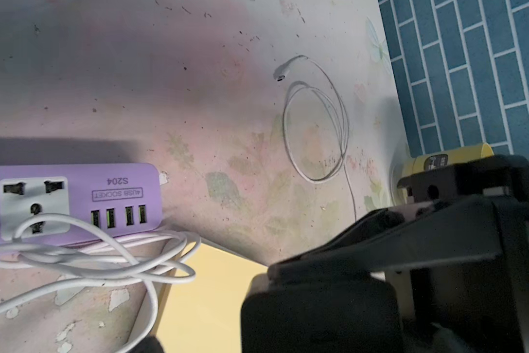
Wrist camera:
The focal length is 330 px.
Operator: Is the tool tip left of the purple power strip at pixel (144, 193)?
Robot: nope
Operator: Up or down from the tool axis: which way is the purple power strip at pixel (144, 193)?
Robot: The gripper should go down.
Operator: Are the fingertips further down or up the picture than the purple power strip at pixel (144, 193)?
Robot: The fingertips are further down in the picture.
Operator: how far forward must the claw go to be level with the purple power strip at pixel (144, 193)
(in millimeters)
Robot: 146 millimeters along the approach axis.
